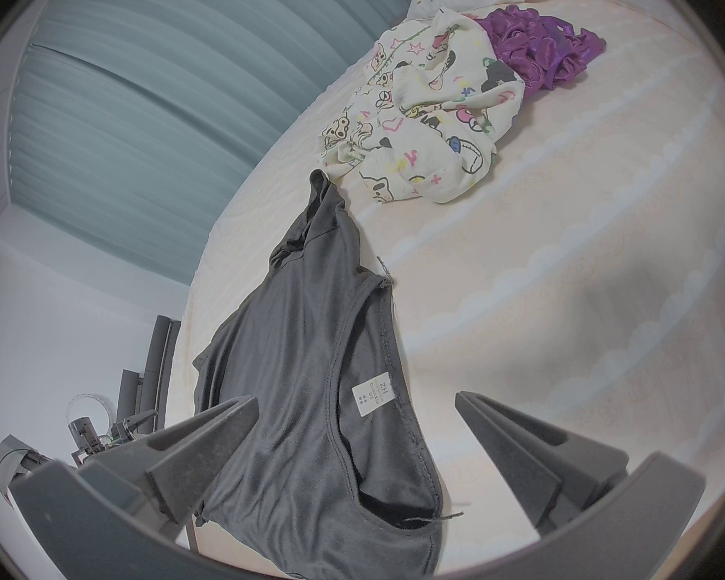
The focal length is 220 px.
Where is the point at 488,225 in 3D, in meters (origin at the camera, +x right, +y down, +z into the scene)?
(0.098, -0.049, 0.150)

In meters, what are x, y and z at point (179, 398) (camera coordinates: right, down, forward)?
(-0.623, 0.375, 0.543)

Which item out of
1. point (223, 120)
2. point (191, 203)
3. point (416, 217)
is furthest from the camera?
point (191, 203)

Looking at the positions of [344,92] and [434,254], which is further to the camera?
[344,92]

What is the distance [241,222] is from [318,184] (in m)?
0.539

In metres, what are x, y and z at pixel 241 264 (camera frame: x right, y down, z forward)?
(-0.300, -0.063, 0.489)

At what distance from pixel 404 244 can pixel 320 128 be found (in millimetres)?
552

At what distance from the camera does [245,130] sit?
42.49 inches

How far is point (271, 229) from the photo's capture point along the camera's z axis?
432mm

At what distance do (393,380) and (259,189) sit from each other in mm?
781

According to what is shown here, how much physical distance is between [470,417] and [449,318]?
8.0 centimetres

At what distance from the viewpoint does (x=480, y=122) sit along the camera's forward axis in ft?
0.471

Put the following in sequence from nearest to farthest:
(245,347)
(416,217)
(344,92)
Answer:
(416,217) < (245,347) < (344,92)

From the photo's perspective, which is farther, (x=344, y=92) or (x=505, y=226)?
(x=344, y=92)

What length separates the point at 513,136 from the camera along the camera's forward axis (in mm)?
153

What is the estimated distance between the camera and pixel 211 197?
4.584 feet

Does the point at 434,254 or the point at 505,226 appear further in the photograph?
the point at 434,254

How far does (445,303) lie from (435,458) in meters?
0.108

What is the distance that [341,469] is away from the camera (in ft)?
0.483

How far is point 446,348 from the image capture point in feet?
0.469

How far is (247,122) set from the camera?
1.038 meters

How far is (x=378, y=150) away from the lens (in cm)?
19.7

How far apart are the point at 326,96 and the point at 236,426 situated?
3.465 ft
